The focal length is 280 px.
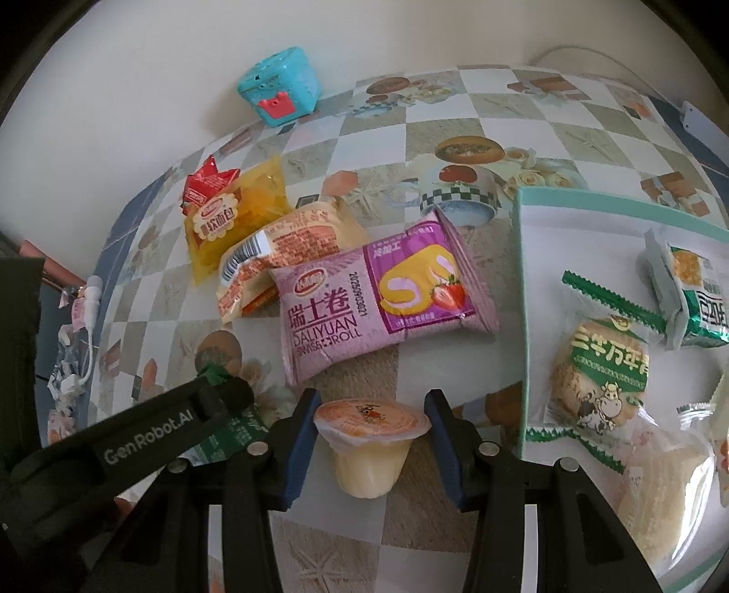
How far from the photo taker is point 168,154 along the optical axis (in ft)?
1.22

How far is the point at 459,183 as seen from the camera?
0.17m

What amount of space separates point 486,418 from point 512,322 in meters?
0.05

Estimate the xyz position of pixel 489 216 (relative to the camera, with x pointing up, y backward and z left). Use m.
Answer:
(0.064, -0.152, -0.073)

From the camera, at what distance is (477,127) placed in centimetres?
18.2

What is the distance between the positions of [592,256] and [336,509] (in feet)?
0.65

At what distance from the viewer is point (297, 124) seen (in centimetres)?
27.2

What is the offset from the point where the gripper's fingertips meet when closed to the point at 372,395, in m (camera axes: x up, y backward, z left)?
(-0.001, -0.010, 0.000)

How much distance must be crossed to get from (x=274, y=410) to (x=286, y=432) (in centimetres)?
7.6

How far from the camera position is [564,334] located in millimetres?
115

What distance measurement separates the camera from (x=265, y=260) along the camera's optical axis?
14.8 cm

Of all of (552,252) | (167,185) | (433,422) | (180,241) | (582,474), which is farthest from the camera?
(167,185)

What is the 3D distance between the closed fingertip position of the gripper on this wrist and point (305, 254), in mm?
84

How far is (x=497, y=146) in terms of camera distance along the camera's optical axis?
16.9 centimetres

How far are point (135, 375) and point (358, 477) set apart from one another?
27.0cm

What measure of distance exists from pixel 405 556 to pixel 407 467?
0.05 meters

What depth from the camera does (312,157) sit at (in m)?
0.23

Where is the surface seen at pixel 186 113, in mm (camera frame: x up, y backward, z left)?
(353, -298, 311)

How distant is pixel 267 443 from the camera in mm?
78

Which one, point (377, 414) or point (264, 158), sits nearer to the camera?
point (377, 414)

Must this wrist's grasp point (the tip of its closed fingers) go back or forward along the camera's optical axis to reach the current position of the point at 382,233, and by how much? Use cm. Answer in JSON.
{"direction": "forward", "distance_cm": 4.2}

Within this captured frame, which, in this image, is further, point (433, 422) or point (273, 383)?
point (273, 383)

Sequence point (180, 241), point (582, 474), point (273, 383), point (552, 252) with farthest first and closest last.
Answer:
point (180, 241) → point (273, 383) → point (552, 252) → point (582, 474)

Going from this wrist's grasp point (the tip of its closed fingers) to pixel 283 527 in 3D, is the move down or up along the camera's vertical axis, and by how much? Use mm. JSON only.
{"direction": "down", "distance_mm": 83}

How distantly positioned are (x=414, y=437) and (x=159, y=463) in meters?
0.09

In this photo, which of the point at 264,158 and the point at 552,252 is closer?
the point at 552,252

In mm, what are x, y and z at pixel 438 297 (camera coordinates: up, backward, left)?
(10, -114, -29)
